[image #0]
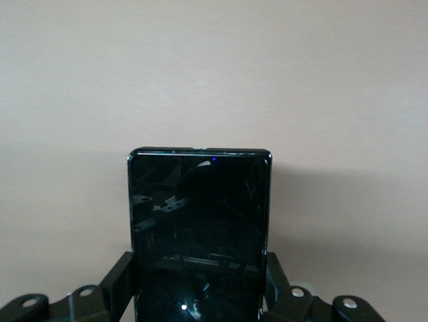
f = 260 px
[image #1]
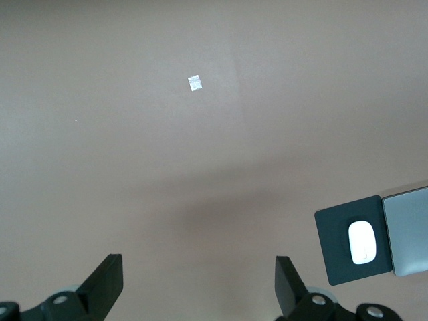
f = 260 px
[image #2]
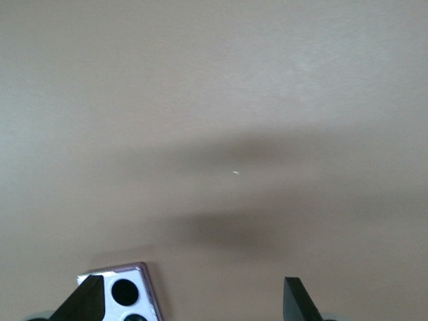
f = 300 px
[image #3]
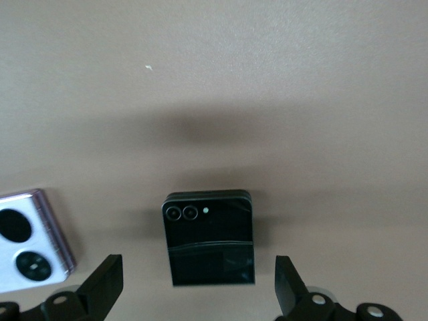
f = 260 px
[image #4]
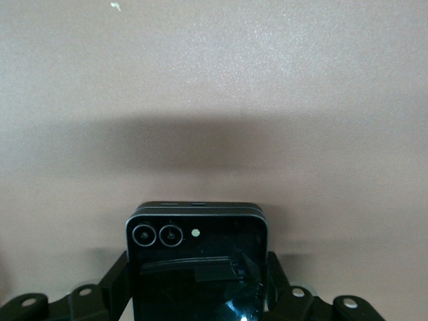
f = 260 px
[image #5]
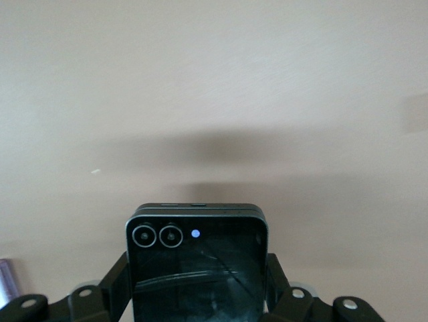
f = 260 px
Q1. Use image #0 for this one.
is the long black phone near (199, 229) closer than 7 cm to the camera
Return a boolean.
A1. false

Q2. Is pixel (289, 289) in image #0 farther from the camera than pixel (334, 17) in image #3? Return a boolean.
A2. false

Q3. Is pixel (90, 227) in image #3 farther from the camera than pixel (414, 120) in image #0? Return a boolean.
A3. true

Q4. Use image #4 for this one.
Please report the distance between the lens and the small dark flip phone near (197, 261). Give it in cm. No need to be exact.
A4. 13 cm

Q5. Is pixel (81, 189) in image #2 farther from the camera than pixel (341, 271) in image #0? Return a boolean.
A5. true

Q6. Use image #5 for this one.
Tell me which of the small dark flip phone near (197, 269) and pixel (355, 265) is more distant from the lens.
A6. pixel (355, 265)

